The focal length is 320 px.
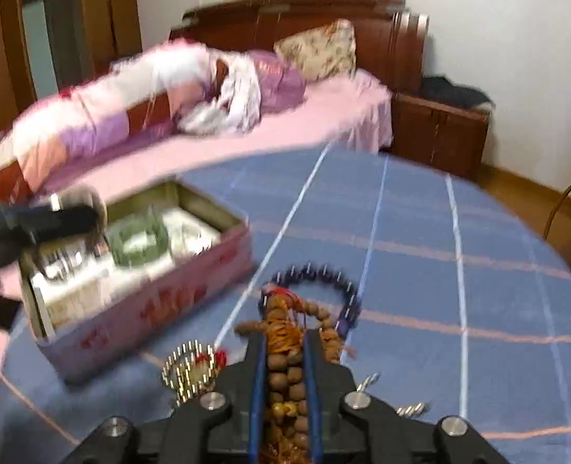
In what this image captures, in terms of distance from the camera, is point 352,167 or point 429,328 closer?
point 429,328

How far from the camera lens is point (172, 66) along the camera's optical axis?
3.023 ft

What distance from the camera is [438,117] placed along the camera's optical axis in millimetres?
1433

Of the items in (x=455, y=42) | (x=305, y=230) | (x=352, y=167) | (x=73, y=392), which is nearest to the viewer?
(x=73, y=392)

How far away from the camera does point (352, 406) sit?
73 mm

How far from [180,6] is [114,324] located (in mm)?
3028

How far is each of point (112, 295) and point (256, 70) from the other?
45.58 inches

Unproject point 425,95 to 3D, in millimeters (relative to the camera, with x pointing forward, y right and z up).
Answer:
(1519, 761, 762)

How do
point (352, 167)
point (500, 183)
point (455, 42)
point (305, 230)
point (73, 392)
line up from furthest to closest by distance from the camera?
point (500, 183)
point (455, 42)
point (352, 167)
point (305, 230)
point (73, 392)

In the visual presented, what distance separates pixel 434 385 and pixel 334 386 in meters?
0.145

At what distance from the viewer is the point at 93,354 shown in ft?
0.615

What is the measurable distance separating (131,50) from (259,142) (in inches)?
106.71

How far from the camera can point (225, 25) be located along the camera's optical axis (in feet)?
6.502

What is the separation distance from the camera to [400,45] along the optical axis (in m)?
1.455

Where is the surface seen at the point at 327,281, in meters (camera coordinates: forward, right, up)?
(0.267, 0.035, -0.042)

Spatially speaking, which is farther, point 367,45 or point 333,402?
point 367,45

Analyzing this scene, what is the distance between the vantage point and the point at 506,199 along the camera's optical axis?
1.534 metres

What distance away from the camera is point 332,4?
158.7cm

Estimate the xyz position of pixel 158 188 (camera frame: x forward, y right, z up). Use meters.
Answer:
(0.344, -0.145, 0.051)

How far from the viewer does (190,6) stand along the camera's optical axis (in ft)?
7.165

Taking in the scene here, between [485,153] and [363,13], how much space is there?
1140 millimetres

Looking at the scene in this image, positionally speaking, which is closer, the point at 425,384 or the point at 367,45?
the point at 425,384

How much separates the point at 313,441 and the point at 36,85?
3934 mm
